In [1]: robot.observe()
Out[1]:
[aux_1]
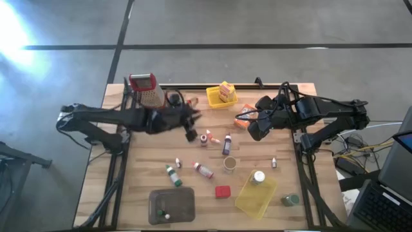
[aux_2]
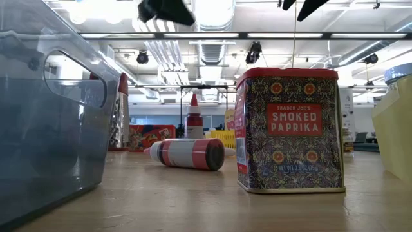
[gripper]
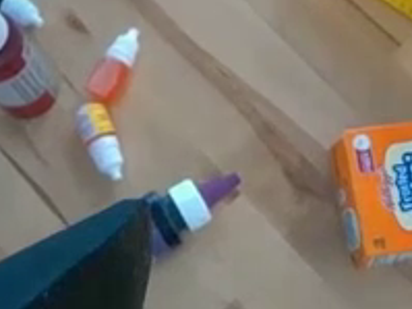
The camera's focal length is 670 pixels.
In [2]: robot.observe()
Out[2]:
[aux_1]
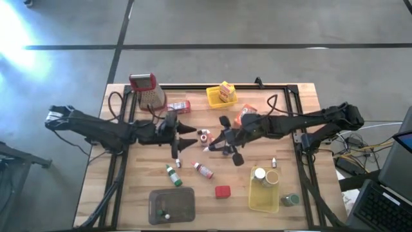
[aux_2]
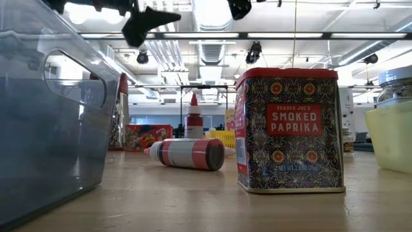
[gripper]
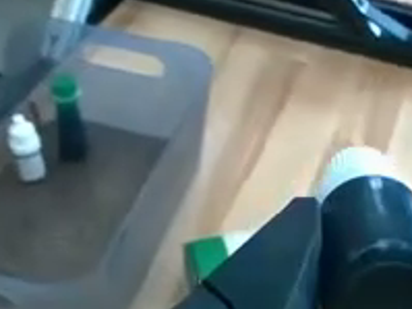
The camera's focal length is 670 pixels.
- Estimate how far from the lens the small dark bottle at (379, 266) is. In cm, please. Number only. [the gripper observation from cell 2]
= 8.7
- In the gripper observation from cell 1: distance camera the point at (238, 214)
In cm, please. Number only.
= 40.7
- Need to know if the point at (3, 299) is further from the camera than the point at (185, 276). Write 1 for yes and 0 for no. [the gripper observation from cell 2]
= 0
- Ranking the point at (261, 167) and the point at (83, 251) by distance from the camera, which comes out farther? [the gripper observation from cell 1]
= point at (261, 167)
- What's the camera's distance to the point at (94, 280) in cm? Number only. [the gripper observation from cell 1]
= 8.9
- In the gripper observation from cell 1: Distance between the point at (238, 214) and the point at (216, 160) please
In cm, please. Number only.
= 3.6
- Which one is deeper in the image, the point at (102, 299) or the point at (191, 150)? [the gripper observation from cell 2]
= point at (191, 150)
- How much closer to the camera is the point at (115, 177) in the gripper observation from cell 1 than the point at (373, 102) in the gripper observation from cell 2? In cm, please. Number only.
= 12.8
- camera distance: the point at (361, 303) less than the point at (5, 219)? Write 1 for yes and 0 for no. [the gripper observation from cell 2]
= 1
